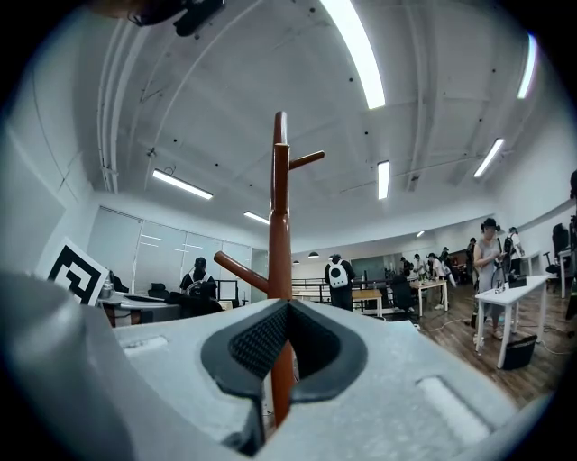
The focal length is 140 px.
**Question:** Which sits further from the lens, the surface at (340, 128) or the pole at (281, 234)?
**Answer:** The farther one is the surface at (340, 128).

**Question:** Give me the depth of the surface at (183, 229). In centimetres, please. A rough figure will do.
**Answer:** The camera is 283 cm from the surface at (183, 229).

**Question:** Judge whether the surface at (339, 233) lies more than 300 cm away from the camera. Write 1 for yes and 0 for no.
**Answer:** 1

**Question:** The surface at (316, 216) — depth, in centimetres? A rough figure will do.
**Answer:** It's 455 cm away.

